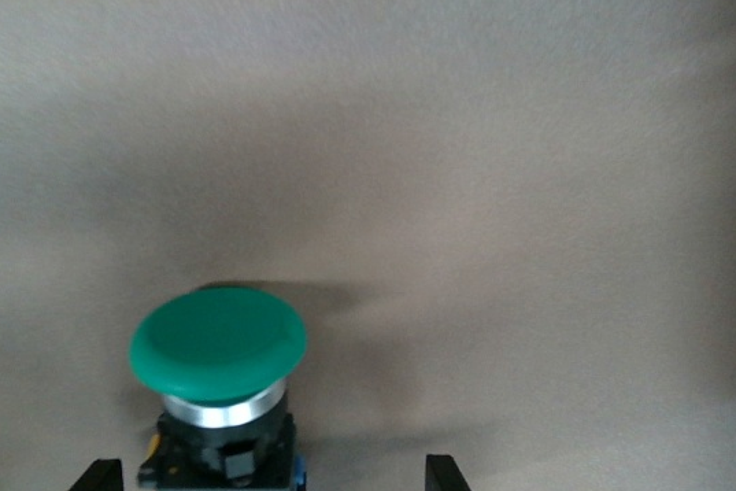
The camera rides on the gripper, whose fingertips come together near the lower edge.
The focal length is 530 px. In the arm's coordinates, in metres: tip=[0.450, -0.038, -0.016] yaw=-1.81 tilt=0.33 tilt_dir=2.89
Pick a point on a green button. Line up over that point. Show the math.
Green button: at (215, 344)
Going straight down, the gripper lands at: (276, 470)
Offset right in the image ≈ -0.008 m
Offset up in the image ≈ 0.063 m
Image right, in the arm's axes = (cos(yaw), sin(yaw)) = (cos(-1.81), sin(-1.81)) = (-0.237, -0.972)
Image up, in the arm's axes = (-sin(yaw), cos(yaw)) = (0.972, -0.237)
Move = offset right × image right + offset up × image up = -0.008 × (-0.237, -0.972) + 0.063 × (0.972, -0.237) = (0.063, -0.007) m
New position = tip + move = (0.450, -0.038) + (0.063, -0.007) = (0.513, -0.045) m
Length of the move = √(0.063² + (-0.007)²) = 0.063 m
Lined up already (within 0.02 m)? 0.063 ≥ 0.02, so no
